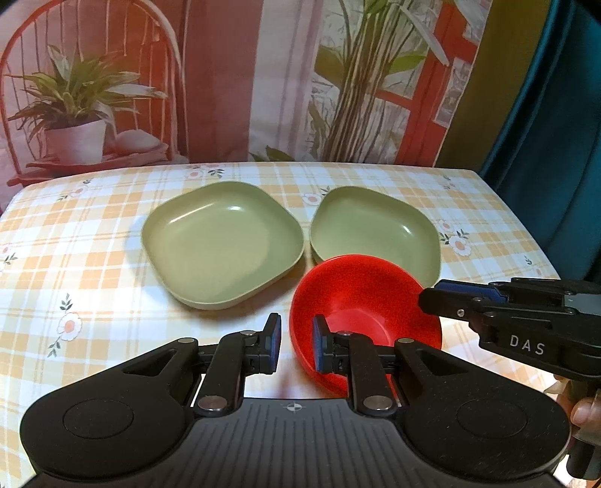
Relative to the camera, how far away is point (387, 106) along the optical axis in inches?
16.46

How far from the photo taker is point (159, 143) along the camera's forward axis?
41.4 cm

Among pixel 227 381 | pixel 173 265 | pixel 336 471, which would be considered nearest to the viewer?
pixel 336 471

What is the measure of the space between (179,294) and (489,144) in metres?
0.765

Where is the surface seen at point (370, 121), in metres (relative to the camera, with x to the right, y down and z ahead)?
(0.131, -0.230, 0.439)

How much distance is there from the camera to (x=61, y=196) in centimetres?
29.1

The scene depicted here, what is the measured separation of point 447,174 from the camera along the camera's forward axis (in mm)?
469

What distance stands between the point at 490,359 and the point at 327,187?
0.294m

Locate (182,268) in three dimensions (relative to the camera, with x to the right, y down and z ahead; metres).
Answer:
(-0.102, 0.015, 0.237)

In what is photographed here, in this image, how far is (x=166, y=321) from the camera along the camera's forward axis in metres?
0.211

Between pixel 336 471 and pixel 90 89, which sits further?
pixel 90 89

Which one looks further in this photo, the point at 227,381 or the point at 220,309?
the point at 220,309

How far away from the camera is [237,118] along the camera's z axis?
0.409m

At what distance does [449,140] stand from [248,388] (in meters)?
0.581

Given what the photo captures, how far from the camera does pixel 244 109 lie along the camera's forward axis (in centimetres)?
40.1

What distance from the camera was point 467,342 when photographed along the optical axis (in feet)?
0.746

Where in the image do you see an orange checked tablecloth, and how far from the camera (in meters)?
(94,263), 0.235 meters

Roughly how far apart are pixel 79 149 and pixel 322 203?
44.0 centimetres
